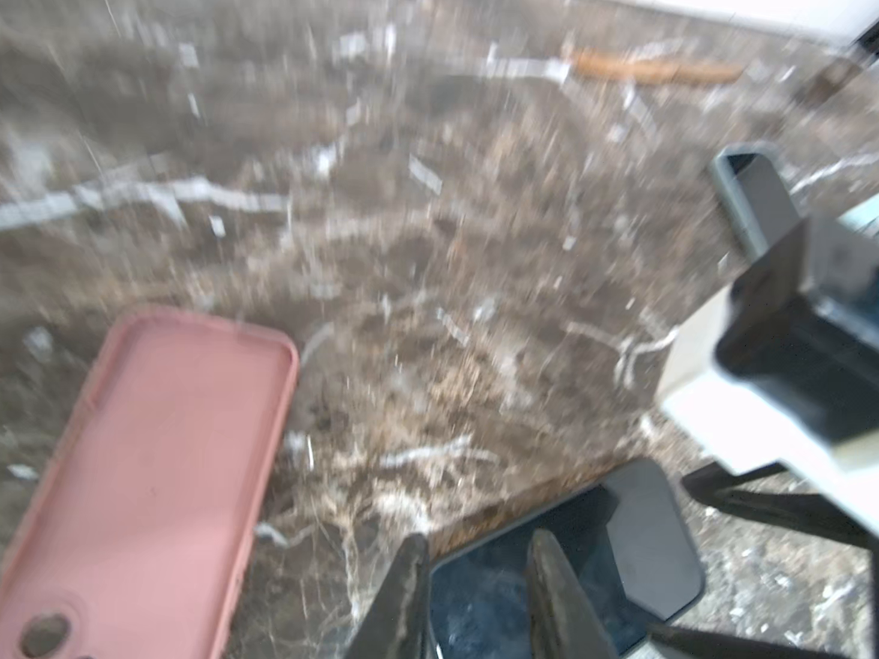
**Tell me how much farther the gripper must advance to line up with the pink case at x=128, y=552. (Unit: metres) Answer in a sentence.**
To be level with the pink case at x=128, y=552, the gripper must still advance 0.044 m.

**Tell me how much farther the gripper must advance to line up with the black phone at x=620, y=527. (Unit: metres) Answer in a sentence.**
To be level with the black phone at x=620, y=527, the gripper must still advance 0.090 m.

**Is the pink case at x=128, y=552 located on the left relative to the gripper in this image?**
Yes

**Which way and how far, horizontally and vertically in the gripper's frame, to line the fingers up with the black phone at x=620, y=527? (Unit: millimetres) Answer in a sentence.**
The alignment correction needed for the black phone at x=620, y=527 in the gripper's frame is 81 mm right and 103 mm down.

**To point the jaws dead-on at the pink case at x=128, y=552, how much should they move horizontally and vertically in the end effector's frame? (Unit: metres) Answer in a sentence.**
The in-plane displacement from the gripper axis to the pink case at x=128, y=552 amounts to 0.135 m left and 0.056 m down.

